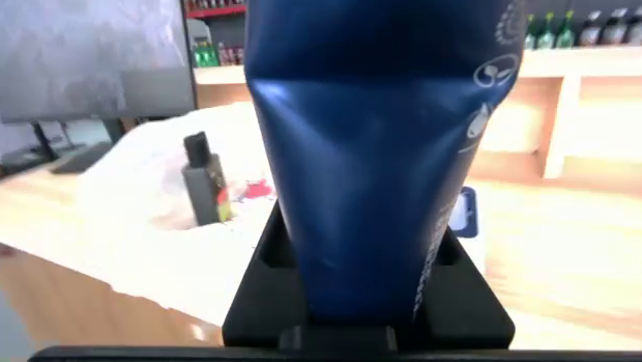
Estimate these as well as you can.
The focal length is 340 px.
(1) If I'm looking through this camera, how far away is pixel (x=556, y=199)?
Solution: Roughly 47.1 centimeters.
(2) what is distance of pixel (x=167, y=243) to the camera
Solution: Estimated at 40.2 centimeters.
(3) Estimate the distance from the camera to pixel (x=474, y=193).
Solution: The depth is 38.0 centimeters.
